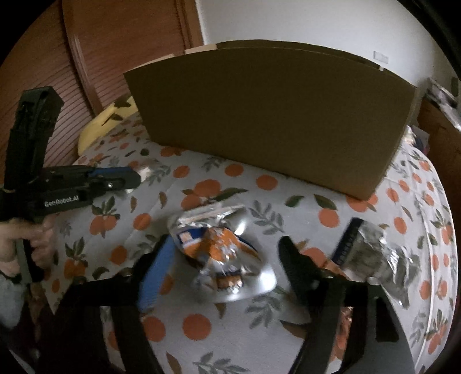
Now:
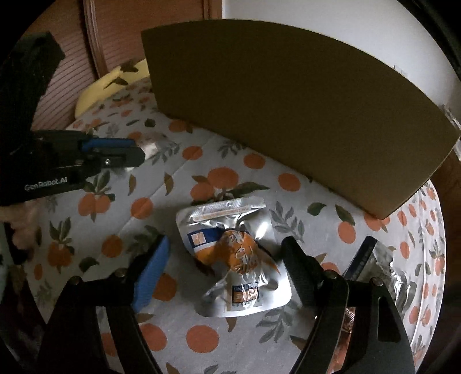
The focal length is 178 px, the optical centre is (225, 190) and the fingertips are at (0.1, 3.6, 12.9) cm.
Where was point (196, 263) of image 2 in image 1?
[186, 259]
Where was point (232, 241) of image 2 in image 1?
[213, 235]
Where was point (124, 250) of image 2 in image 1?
[129, 257]
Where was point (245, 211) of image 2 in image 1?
[226, 211]
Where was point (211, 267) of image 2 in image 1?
[197, 260]
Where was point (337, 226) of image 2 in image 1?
[317, 213]
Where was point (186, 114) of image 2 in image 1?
[174, 140]
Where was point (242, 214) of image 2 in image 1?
[223, 214]
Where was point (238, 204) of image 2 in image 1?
[219, 207]
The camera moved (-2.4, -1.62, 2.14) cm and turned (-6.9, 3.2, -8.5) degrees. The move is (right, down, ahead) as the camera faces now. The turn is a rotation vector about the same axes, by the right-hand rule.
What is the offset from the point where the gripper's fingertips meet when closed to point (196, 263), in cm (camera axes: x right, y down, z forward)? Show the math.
Same point in image 1: (186, 259)
Lens distortion: small
Corrected for the turn = (186, 259) rotated by (6.9, -3.2, 8.5) degrees = (169, 229)
Shift in y = 229 - 263 = -34 px
Pixels from centre = 229 - 190 = 39 px
Depth = (focal length × move down - pixels from centre × move ahead) / shift = (178 × (-1.62) - 39 × 2.14) / (-34) = (-288.36 - 83.46) / (-34) = -371.82 / (-34) = 10.9 cm
Right of the camera ≈ -1.9 cm
Down from the camera ≈ 4.8 cm
Offset = (right, down, depth) - fingertips = (-1.9, 4.8, 10.9) - (0.1, 3.6, 12.9) = (-2.0, 1.2, -2.0) cm
Between the fingers? maybe
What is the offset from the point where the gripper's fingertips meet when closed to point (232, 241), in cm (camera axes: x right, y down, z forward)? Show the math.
Same point in image 1: (213, 235)
Lens distortion: small
Corrected for the turn = (213, 235) rotated by (6.9, -3.2, 8.5) degrees = (199, 210)
Shift in x = 199 - 232 = -33 px
Pixels from centre = 199 - 225 = -26 px
Depth = (focal length × move right - pixels from centre × move ahead) / shift = (178 × (-2.4) - (-26) × 2.14) / (-33) = (-427.2 - (-55.64)) / (-33) = -371.56 / (-33) = 11.3 cm
Right of the camera = (x - centre x) × depth / focal length = (232 - 225) × 11.3 / 178 = 0.4 cm
Down from the camera = (y - centre y) × depth / focal length = (241 - 190) × 11.3 / 178 = 3.2 cm
Offset = (right, down, depth) - fingertips = (0.4, 3.2, 11.3) - (0.1, 3.6, 12.9) = (0.3, -0.4, -1.6) cm
Between the fingers? yes
